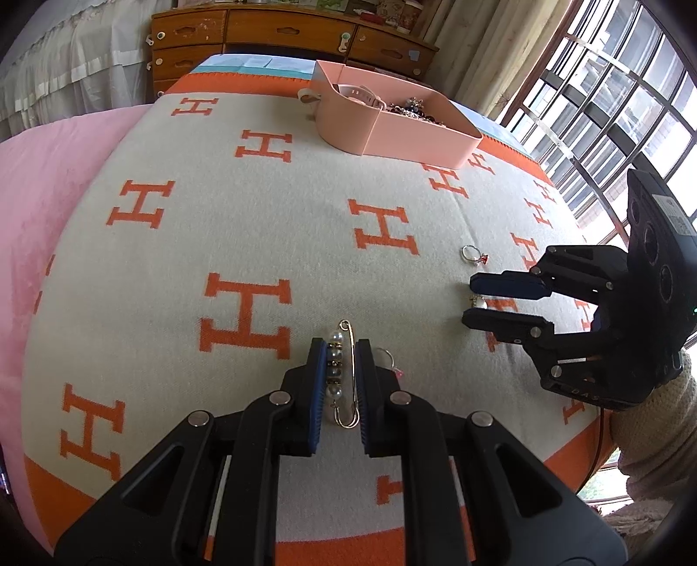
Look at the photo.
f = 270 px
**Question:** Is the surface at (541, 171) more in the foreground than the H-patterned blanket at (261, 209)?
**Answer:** No.

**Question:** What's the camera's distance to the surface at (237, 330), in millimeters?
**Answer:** 123 millimeters.

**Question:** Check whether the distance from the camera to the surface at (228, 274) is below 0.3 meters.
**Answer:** Yes.

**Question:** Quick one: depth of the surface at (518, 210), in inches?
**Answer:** 10.5 inches.

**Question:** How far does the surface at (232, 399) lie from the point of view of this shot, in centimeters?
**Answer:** 10.6 centimeters.

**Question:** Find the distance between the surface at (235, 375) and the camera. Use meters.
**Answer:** 0.112 meters.

